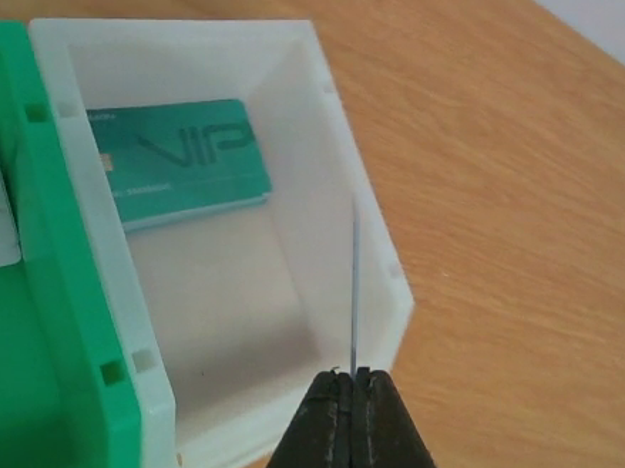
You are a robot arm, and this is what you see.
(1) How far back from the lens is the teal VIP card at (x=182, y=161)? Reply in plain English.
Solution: The teal VIP card at (x=182, y=161) sits 27.1 cm from the camera.
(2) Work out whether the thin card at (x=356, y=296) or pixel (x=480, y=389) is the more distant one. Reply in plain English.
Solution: In terms of distance to the camera, between the thin card at (x=356, y=296) and pixel (x=480, y=389) the larger belongs to pixel (x=480, y=389).
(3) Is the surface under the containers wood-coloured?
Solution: Yes, it is a brown surface with a wood-like look.
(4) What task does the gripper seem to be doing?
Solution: Sorting cards into bins.
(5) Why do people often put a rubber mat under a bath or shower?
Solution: A rubber mat gives grip on a wet surface, so people are less likely to slip.
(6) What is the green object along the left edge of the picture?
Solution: It is a green open container, only partly in view.
